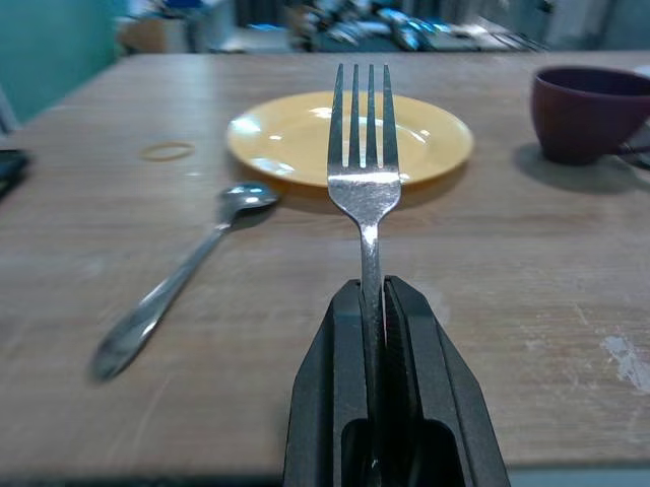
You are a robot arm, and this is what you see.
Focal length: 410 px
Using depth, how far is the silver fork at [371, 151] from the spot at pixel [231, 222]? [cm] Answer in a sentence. My estimate is 13 centimetres.
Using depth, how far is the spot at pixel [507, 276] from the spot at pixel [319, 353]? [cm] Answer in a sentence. My estimate is 17 centimetres.
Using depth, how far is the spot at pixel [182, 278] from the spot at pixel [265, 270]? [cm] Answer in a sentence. My estimate is 4 centimetres.
